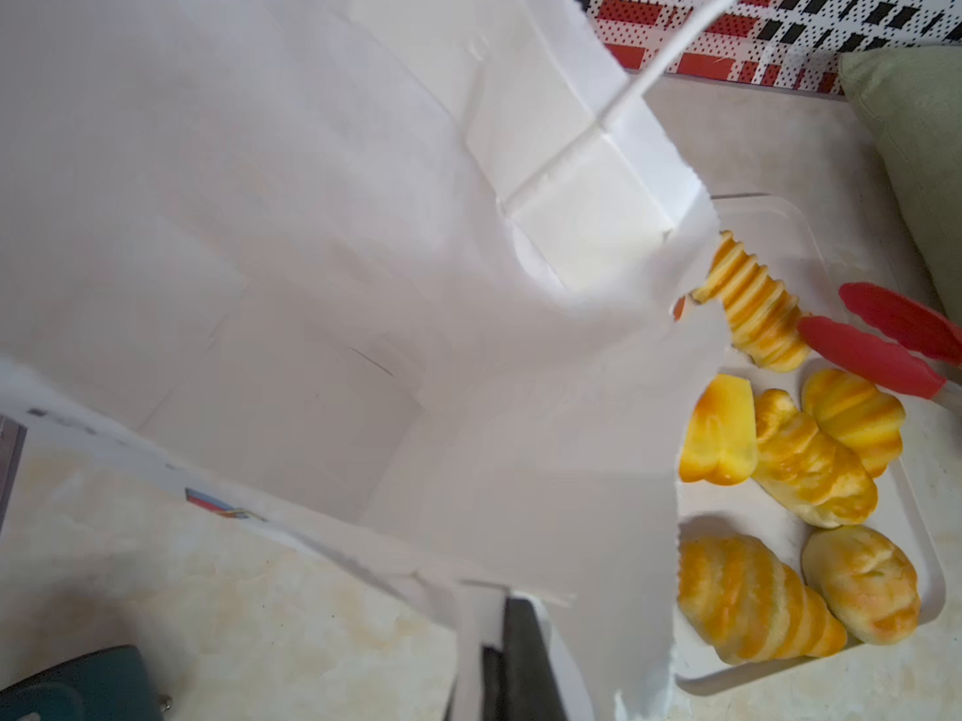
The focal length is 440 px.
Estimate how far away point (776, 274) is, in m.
0.443
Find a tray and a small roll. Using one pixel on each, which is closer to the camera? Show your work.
Tray: at (764, 220), depth ≈ 46.0 cm
Small roll: at (860, 571), depth ≈ 32.7 cm
Comparison: 32.7 < 46.0
Answer: small roll
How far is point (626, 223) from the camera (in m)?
0.142
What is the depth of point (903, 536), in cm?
38.3
